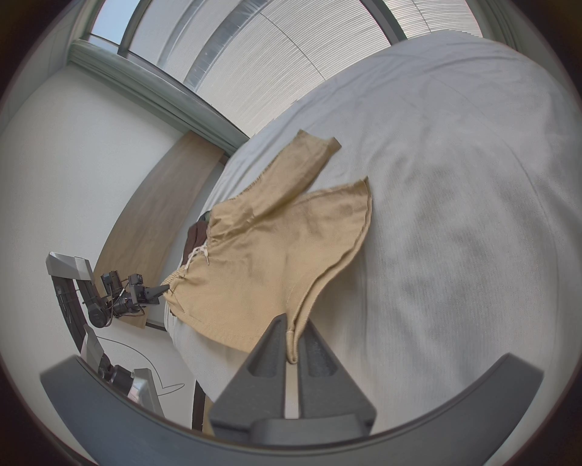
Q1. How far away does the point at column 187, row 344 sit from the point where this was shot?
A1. 0.374 metres

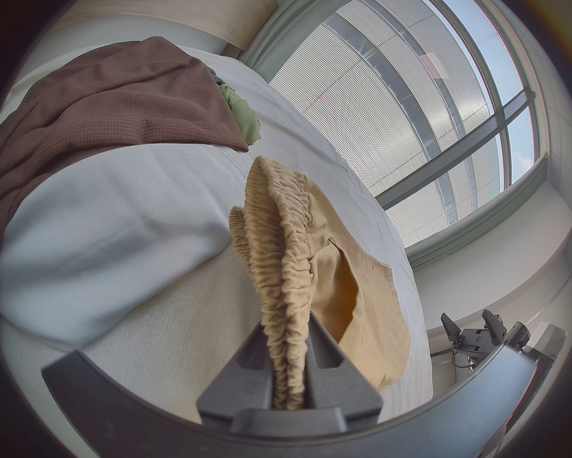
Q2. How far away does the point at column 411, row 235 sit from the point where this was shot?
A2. 1.387 metres

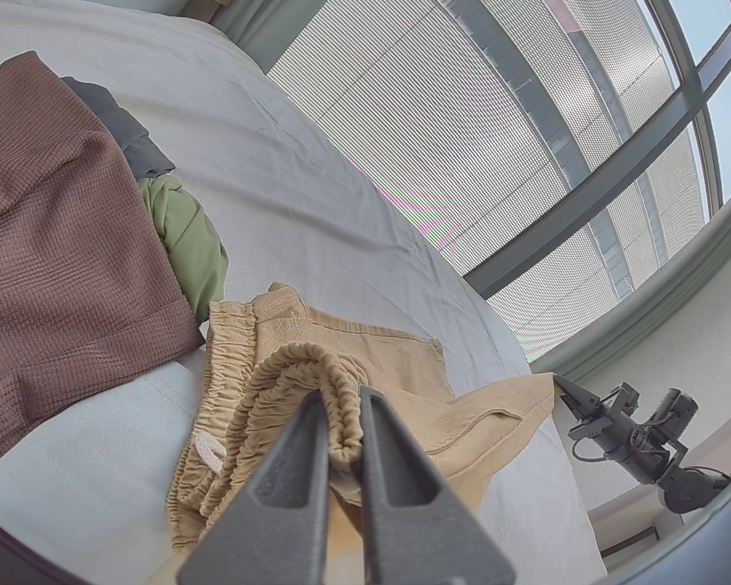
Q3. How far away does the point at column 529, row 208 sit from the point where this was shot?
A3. 1.298 metres

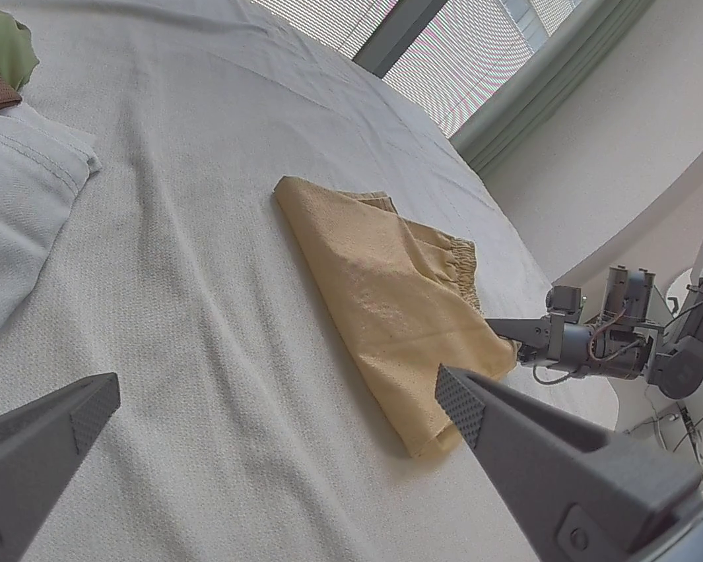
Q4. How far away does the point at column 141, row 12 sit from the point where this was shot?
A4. 0.314 metres

